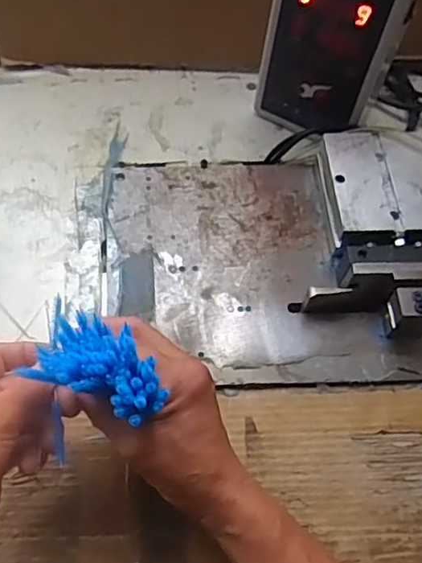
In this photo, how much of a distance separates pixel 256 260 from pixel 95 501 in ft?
0.811

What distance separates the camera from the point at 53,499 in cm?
40.9

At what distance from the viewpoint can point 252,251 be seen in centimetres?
53.3

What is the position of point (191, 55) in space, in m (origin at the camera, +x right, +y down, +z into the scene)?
(-0.023, -0.249, 0.665)

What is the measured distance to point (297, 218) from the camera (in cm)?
55.6

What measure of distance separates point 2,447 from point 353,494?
261 millimetres

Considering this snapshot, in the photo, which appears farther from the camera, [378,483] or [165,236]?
[165,236]

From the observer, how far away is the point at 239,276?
517mm

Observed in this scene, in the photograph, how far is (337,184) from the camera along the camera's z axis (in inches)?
20.95

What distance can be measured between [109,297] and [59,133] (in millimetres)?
211

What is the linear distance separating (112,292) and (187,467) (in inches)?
7.60

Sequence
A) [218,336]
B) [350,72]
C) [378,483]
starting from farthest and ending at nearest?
[350,72] > [218,336] > [378,483]

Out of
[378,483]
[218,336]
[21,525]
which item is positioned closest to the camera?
[21,525]

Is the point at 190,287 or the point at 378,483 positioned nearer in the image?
the point at 378,483

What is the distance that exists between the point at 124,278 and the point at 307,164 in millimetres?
224

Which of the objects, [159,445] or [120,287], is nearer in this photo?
[159,445]

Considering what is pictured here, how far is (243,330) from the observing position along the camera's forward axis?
49.0cm

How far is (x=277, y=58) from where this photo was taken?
571 millimetres

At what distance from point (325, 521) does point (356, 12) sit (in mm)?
402

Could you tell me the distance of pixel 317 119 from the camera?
0.597 m

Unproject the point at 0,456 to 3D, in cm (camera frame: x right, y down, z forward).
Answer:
(-12.0, 10.0, 31.7)

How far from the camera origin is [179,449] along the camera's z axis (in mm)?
350

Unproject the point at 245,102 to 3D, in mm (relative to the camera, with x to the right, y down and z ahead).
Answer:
(36, -192, 647)
